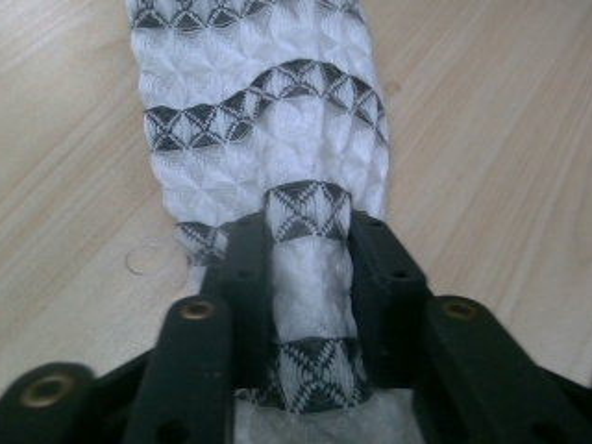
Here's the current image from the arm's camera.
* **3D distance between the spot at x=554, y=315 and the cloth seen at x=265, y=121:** 10.1 centimeters
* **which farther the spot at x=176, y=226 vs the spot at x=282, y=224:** the spot at x=176, y=226
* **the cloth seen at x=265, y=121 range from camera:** 9.9 centimeters
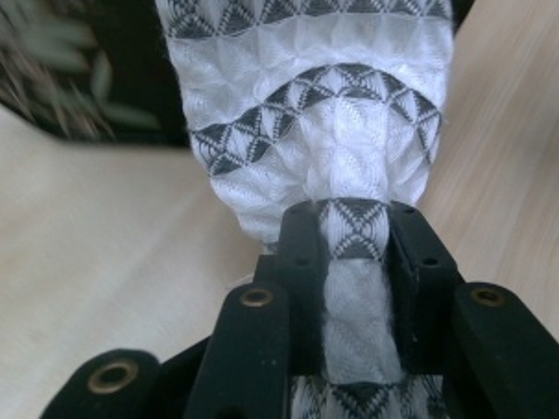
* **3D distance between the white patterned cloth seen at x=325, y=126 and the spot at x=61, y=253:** 11.2 centimeters
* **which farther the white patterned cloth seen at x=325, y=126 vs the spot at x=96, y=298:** the spot at x=96, y=298
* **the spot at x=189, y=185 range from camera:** 16.7 centimeters
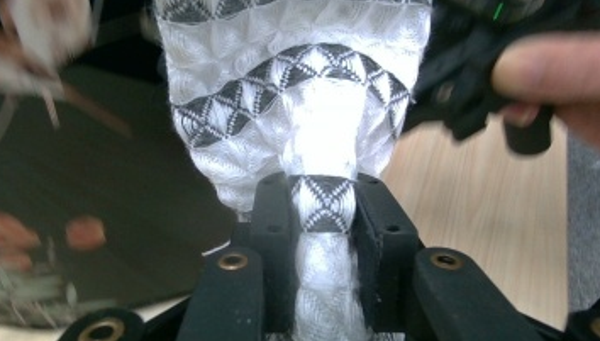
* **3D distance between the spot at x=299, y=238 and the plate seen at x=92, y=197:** 10.0 centimeters
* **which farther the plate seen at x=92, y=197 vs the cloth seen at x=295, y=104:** the plate
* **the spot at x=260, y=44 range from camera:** 9.2 centimeters
